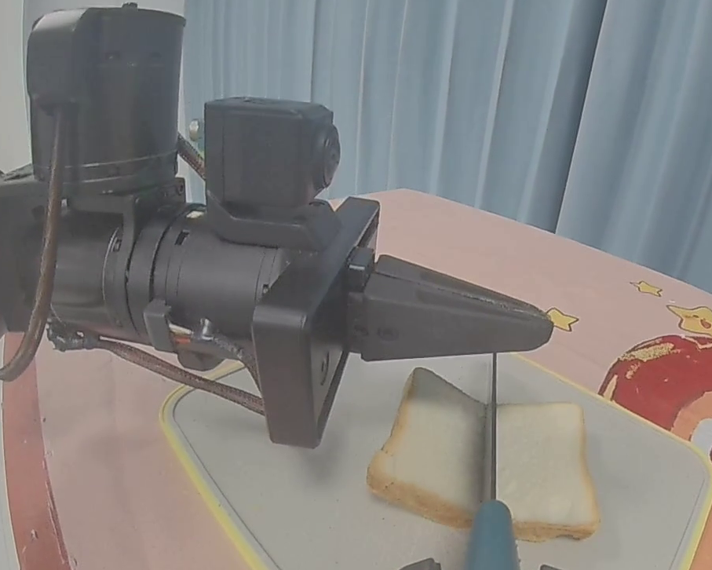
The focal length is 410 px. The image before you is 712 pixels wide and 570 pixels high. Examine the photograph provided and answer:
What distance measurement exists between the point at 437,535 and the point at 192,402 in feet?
0.51

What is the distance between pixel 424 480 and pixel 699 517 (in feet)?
0.44

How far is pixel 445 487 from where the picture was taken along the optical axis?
14.8 centimetres

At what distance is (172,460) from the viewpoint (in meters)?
0.19

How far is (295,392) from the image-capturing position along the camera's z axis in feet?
0.38

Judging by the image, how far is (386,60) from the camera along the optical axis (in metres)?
1.39

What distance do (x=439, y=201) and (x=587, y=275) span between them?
30.7 centimetres

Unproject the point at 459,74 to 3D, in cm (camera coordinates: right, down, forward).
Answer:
(27.2, -64.0, 115.7)

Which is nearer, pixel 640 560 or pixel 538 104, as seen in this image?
pixel 640 560

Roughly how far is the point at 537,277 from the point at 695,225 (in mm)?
703

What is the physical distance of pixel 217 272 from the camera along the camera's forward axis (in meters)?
0.14

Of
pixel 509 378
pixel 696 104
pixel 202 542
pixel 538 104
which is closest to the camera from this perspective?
pixel 202 542

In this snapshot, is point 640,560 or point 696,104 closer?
point 640,560

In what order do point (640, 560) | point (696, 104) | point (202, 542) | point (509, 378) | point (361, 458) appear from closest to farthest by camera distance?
point (640, 560), point (202, 542), point (361, 458), point (509, 378), point (696, 104)

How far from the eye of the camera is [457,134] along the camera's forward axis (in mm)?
1219

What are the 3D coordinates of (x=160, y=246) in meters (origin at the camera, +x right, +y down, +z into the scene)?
(-0.068, -0.014, 0.144)

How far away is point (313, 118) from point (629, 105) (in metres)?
0.97

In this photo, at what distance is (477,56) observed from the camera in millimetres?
1094

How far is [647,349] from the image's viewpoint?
0.842ft

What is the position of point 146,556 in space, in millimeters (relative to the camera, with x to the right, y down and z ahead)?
(-94, 103, 145)

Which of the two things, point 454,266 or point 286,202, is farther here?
point 454,266

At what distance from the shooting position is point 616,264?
16.61 inches

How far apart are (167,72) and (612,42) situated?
98.2 cm
